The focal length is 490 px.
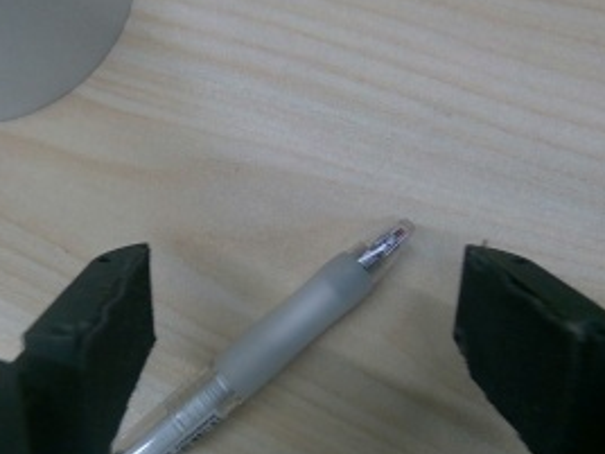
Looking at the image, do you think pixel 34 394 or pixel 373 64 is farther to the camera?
pixel 373 64

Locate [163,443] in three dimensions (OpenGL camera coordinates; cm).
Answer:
(-3.1, -4.8, -10.5)

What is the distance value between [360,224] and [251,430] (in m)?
0.055

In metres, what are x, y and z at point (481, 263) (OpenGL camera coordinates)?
(0.031, -0.006, -0.088)

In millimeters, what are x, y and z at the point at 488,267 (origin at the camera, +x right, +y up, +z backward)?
(31, -7, -86)

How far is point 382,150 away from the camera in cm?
12.8

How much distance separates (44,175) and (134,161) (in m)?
0.026

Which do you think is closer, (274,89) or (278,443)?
(278,443)

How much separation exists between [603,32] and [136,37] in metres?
0.126

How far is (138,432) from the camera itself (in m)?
0.107

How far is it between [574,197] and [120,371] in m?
0.110

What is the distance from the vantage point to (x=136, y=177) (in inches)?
5.04

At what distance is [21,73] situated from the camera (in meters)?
0.121

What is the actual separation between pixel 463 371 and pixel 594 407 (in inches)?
1.83

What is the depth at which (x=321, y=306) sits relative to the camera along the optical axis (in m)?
0.111

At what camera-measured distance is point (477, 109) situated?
5.13 inches

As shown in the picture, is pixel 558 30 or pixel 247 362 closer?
pixel 247 362

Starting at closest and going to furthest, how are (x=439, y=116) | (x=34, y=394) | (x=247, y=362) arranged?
(x=34, y=394) < (x=247, y=362) < (x=439, y=116)

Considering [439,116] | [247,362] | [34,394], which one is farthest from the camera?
[439,116]

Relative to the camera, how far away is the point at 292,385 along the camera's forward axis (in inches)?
4.45

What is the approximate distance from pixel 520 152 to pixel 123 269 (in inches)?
3.91

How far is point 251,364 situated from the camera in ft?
0.356

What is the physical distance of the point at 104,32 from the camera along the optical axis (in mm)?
134
